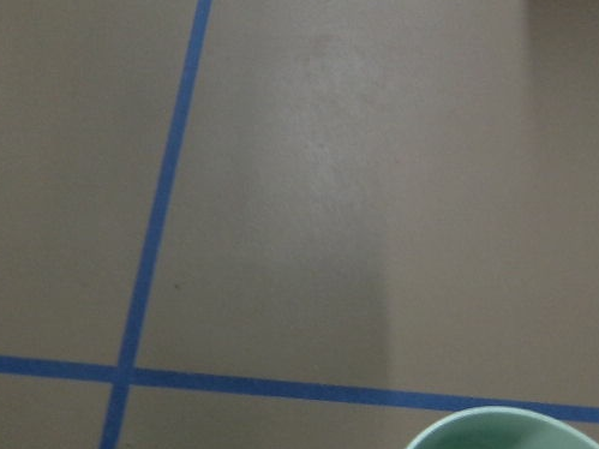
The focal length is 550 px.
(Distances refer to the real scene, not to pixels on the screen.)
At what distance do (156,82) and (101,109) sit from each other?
0.138 ft

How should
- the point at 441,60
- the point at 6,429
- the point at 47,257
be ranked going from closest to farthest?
the point at 6,429 → the point at 47,257 → the point at 441,60

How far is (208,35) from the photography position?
1.350 feet

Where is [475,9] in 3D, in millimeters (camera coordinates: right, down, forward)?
(142, -173, 441)

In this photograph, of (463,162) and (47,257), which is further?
(463,162)

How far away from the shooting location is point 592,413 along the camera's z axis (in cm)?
34.7

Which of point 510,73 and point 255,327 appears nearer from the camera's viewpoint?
point 255,327

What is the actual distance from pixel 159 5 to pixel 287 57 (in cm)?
10.1

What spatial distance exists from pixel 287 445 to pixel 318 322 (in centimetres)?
7.6

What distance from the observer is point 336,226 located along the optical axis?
37.3 cm

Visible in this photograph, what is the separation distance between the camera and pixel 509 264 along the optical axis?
14.75 inches

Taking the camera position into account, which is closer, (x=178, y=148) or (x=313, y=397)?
(x=313, y=397)

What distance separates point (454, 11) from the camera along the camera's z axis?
43.9 cm

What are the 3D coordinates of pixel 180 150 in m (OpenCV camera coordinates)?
(-0.080, -0.050, 0.381)

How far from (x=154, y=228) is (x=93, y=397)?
0.11 m

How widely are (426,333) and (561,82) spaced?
0.23m

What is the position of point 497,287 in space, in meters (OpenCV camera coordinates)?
(0.135, 0.043, 0.369)

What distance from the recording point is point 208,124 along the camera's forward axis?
38.9 centimetres

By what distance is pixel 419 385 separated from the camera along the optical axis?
34.4 cm

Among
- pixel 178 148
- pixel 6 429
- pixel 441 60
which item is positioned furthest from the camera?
pixel 441 60

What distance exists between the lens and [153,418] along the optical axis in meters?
0.33

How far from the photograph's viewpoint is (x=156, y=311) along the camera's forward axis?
34.5 centimetres

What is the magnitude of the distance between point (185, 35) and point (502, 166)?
0.25m
